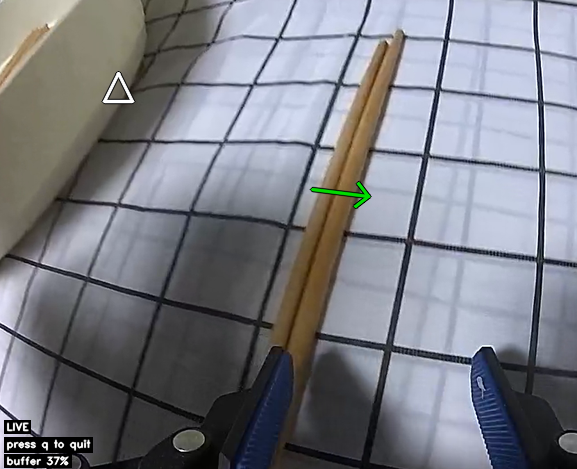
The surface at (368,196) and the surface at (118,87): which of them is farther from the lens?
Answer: the surface at (118,87)
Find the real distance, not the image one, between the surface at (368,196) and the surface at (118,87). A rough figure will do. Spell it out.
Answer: sixteen centimetres
